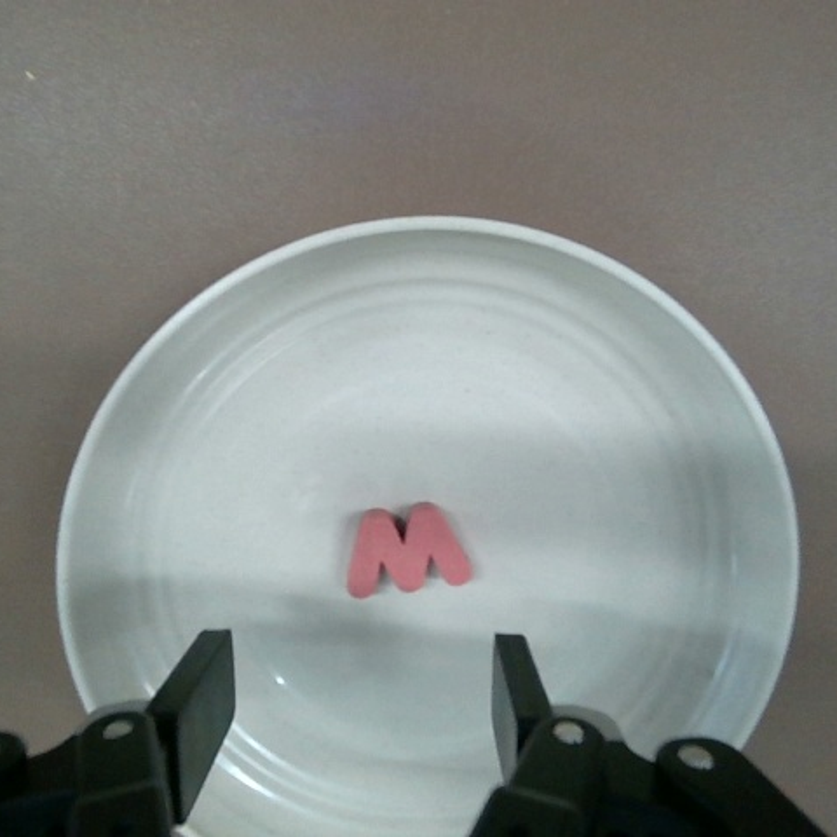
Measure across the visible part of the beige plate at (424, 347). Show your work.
Actual size ≈ 19.6 cm
Opposite edges: (60, 527), (796, 527)
Size in pixels = 796 - 60 = 736 px
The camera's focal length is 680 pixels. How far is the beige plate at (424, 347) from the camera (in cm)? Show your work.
Distance from the camera = focal length × actual size / size in pixels = 680 × 19.6 / 736 = 18.1 cm
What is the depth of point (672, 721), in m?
0.198
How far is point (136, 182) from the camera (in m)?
0.185
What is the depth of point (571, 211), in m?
0.189
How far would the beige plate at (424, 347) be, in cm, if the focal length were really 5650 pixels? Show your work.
Distance from the camera = focal length × actual size / size in pixels = 5650 × 19.6 / 736 = 150.5 cm
